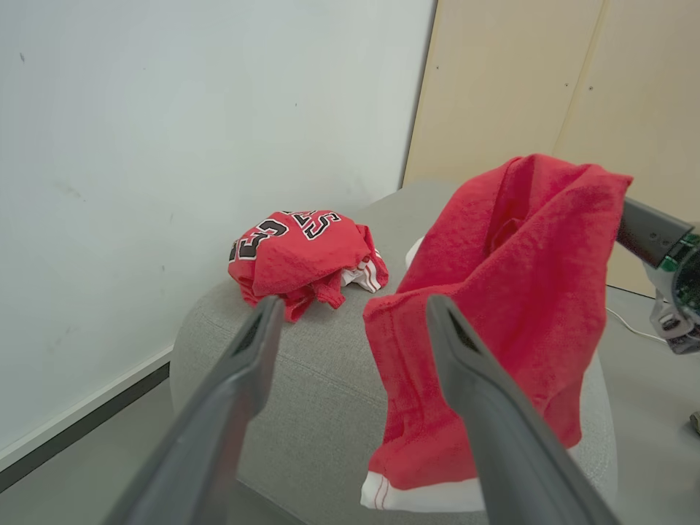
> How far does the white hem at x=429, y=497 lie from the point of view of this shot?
201 millimetres
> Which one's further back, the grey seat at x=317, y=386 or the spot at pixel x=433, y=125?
the spot at pixel x=433, y=125
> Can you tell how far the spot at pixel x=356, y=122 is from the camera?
1140 millimetres
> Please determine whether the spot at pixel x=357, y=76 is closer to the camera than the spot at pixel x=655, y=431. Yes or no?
no
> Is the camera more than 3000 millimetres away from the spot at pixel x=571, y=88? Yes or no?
no
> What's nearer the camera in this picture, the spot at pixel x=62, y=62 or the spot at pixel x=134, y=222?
the spot at pixel x=62, y=62
